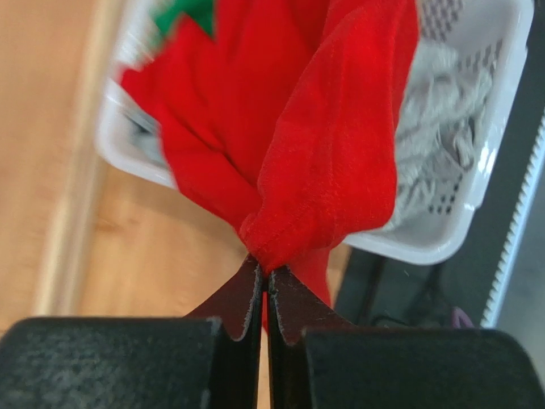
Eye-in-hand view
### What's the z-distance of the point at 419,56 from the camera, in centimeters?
It's about 34.2 cm away.

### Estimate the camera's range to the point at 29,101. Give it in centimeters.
Close to 47.0 cm.

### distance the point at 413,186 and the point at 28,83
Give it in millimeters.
roughly 485 mm

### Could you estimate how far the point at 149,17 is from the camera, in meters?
Around 0.347 m.

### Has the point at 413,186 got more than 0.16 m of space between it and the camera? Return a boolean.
True

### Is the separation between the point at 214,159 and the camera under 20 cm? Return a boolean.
False

